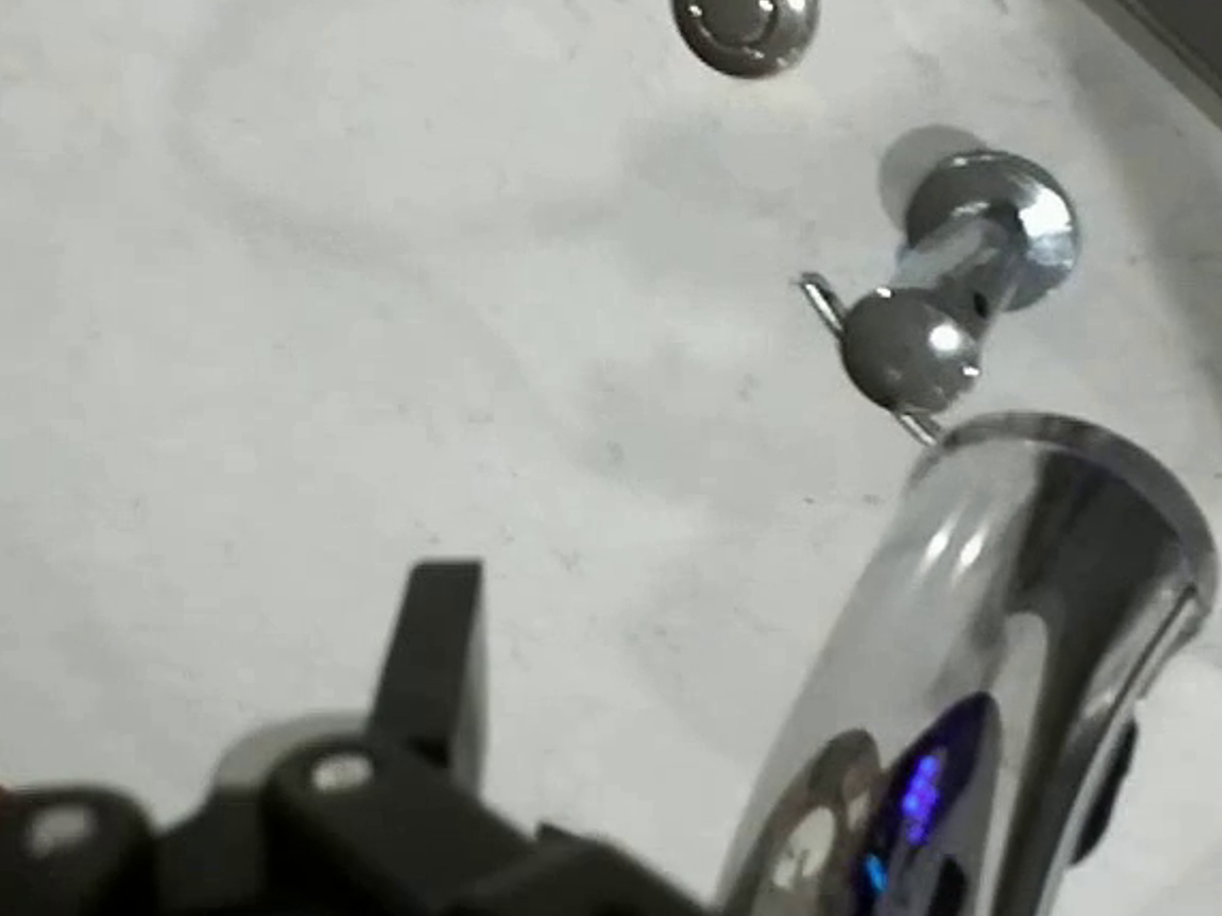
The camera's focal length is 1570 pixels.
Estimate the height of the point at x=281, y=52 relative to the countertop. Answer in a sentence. It's 0.0 centimetres up.
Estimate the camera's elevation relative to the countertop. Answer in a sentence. The camera is at 43.2 centimetres.
